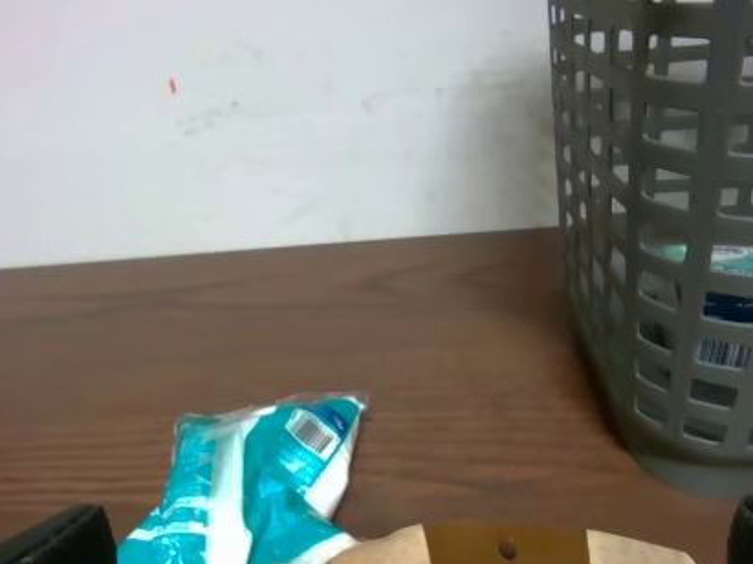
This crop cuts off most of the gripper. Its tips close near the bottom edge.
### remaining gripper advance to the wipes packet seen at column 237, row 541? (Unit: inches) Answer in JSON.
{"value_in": 4.8}

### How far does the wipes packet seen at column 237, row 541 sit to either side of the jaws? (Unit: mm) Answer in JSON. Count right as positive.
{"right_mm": -68}

